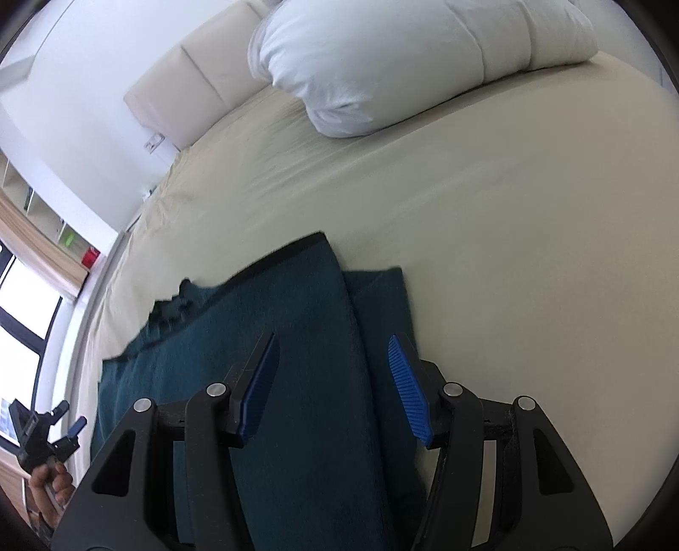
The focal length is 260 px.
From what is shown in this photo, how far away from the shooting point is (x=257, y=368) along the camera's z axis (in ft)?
0.297

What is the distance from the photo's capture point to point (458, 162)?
0.210 meters

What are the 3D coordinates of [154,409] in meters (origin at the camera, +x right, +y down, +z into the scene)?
(-0.059, 0.044, 0.064)

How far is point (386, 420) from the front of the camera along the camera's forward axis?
13.3cm

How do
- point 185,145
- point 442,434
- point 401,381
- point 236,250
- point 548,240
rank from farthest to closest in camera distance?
1. point 185,145
2. point 236,250
3. point 548,240
4. point 401,381
5. point 442,434

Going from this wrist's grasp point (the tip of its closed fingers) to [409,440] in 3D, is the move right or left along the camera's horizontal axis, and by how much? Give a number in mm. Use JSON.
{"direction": "right", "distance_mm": 40}

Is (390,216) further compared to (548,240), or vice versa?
(390,216)

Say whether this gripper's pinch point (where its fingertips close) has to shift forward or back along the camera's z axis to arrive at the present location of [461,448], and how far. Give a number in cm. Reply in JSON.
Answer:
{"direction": "back", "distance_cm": 7.8}

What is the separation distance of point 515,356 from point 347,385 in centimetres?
10.3

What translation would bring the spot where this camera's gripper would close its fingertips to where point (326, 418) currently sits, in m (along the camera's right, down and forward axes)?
(-0.006, 0.051, 0.016)

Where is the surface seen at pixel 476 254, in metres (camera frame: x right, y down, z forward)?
(0.099, -0.015, 0.164)

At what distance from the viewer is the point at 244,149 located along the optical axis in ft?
1.715

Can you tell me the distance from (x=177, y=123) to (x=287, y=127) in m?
1.219

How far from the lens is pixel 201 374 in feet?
0.700

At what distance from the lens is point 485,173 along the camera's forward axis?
0.621 feet

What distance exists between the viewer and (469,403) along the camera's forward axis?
0.222 feet

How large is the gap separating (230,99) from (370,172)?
1308mm

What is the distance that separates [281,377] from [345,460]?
0.075m

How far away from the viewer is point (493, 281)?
149 millimetres

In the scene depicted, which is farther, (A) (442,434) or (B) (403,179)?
(B) (403,179)

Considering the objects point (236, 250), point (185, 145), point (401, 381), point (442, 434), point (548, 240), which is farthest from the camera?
point (185, 145)

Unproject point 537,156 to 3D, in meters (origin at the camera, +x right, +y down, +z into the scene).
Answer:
(0.186, -0.110, 0.169)

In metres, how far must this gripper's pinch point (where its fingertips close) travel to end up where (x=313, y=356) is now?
0.050

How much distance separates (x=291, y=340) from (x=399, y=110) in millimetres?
275

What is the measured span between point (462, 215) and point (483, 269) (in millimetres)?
52

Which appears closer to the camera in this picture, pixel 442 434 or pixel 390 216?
pixel 442 434

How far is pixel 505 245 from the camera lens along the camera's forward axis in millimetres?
155
